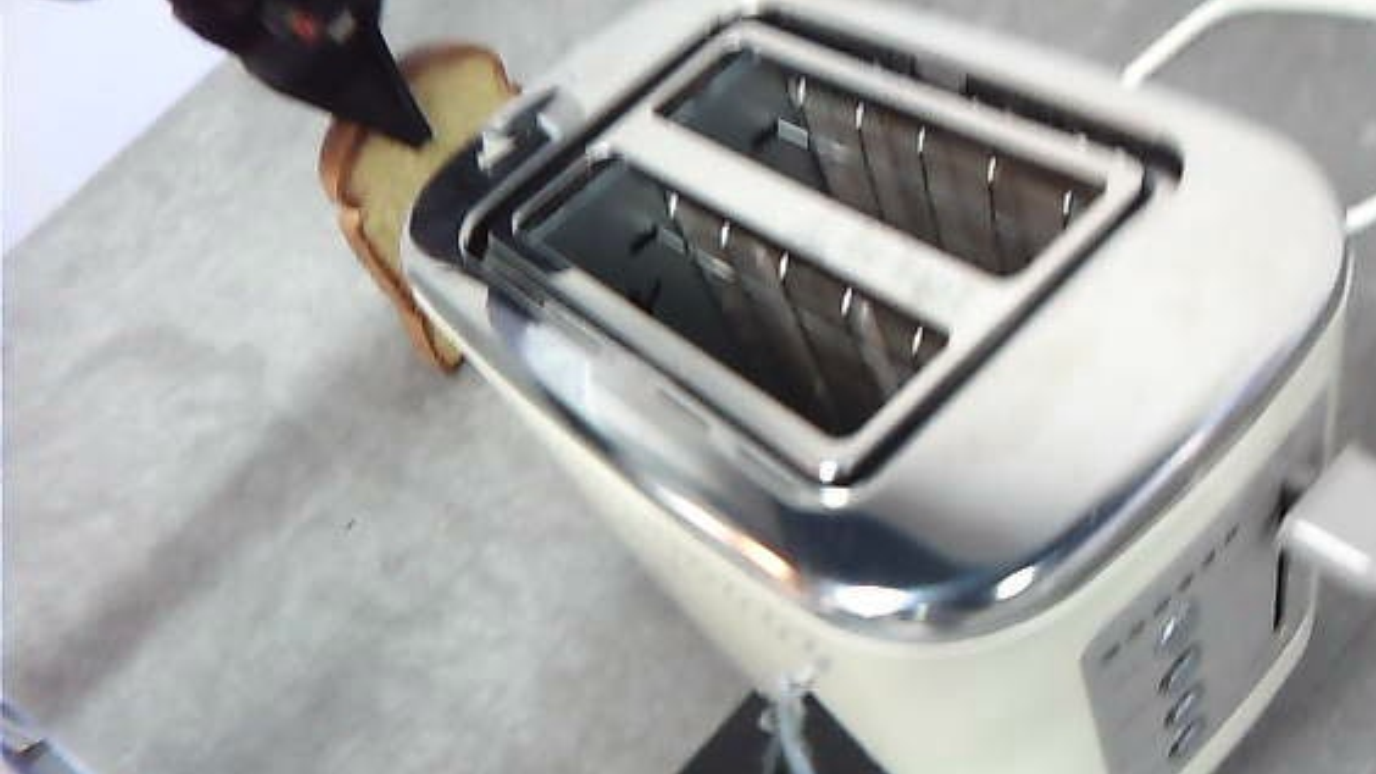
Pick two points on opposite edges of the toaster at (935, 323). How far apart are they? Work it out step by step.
Real size ≈ 28.6 cm
Endpoints: (632, 13), (1282, 678)
Apparent size = √((1282 - 632)² + (678 - 13)²) = 930 px
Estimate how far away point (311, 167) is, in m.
0.738
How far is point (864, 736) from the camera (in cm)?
28.2
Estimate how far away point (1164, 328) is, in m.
0.223
